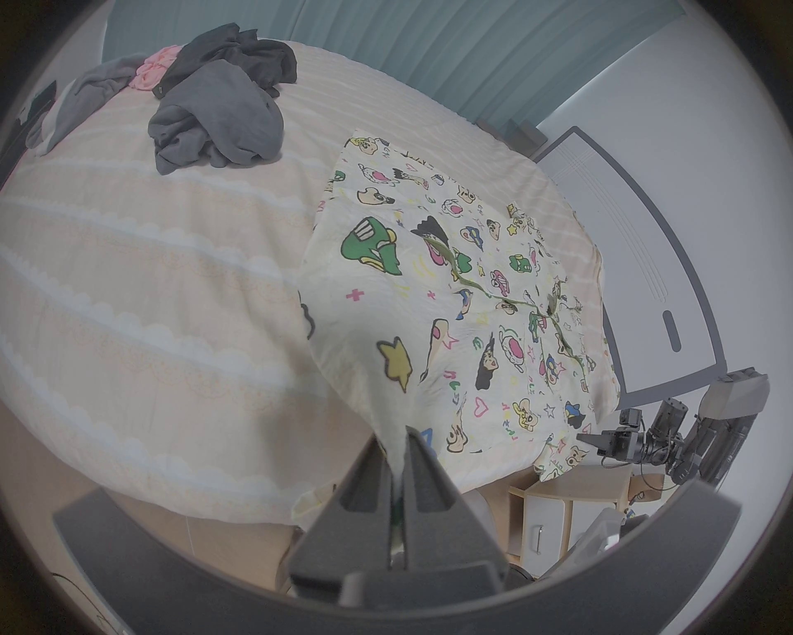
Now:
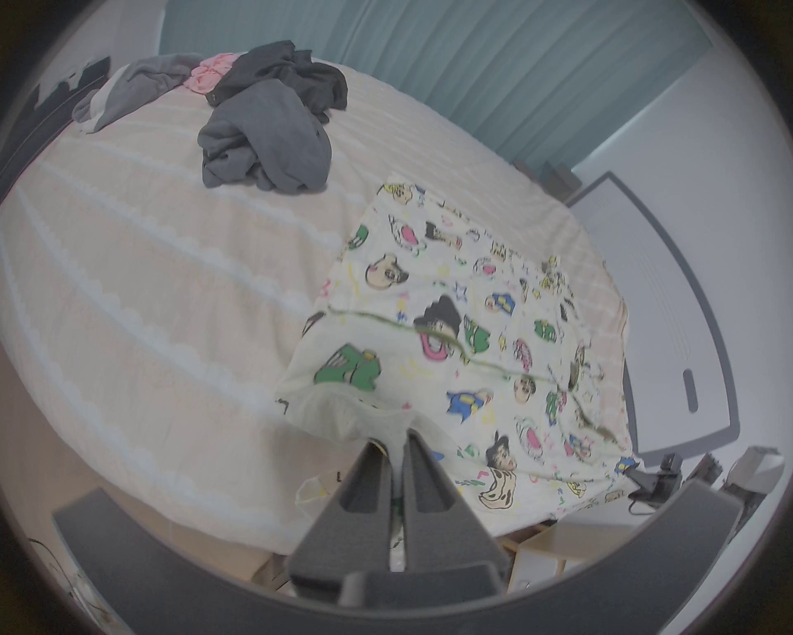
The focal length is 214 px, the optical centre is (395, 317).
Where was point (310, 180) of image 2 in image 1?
[263, 149]
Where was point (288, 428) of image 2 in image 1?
[273, 389]
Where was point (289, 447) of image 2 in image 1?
[273, 408]
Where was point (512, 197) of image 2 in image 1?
[476, 153]
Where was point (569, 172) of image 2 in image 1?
[534, 128]
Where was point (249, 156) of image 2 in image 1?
[200, 135]
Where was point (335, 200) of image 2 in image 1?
[291, 167]
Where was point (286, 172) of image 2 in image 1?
[239, 145]
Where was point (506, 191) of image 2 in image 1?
[469, 148]
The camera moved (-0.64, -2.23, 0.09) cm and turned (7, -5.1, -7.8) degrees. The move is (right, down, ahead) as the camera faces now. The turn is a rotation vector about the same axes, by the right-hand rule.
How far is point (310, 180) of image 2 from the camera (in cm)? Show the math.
Same point in image 1: (263, 149)
Lens distortion: too large to triangulate
Estimated depth ≈ 19.8 cm
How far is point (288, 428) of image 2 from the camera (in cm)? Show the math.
Same point in image 1: (273, 389)
Lens distortion: too large to triangulate
Estimated depth ≈ 12.2 cm
